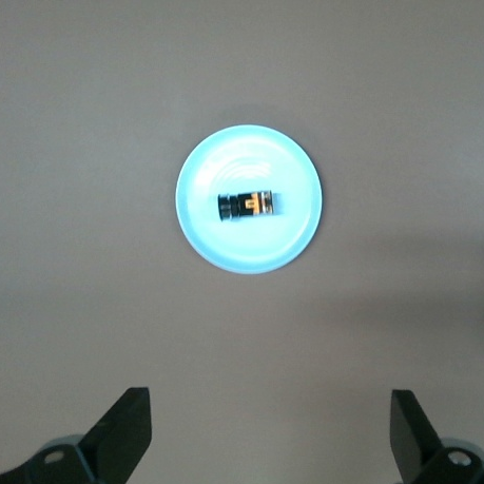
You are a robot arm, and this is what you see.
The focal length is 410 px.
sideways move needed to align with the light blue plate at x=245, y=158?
0.055 m left
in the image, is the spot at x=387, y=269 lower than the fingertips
no
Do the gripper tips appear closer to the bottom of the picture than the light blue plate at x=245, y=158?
yes
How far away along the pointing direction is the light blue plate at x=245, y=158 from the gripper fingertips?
around 0.364 m
